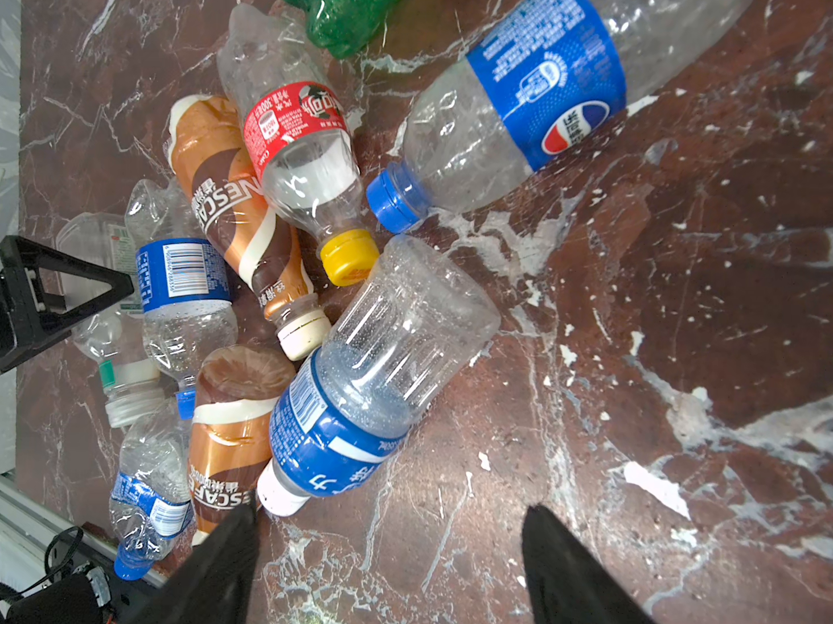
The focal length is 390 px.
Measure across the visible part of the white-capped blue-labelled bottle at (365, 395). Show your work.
True size ~ 16.1 cm
Endpoints: (281, 515), (457, 266)
Apparent size = sqrt((457 - 281)**2 + (515 - 266)**2) = 305 px
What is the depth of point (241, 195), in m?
0.225
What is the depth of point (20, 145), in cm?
51.5
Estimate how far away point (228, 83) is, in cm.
21.8
